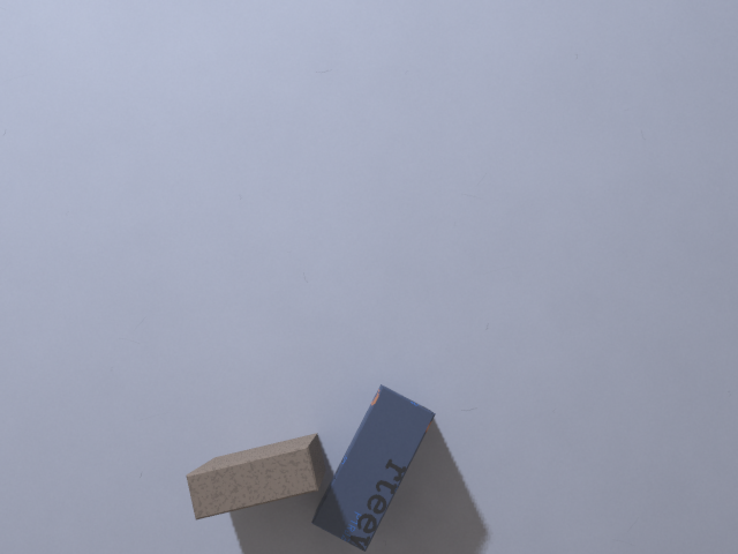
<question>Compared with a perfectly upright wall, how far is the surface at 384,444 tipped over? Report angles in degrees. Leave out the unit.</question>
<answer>90</answer>
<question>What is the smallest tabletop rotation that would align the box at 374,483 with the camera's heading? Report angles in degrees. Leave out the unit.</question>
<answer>26</answer>
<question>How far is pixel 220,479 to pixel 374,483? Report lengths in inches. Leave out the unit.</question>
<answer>3</answer>
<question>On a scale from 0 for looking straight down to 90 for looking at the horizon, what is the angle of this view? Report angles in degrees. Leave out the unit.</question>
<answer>5</answer>
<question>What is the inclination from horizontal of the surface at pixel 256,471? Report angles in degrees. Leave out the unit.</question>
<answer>0</answer>
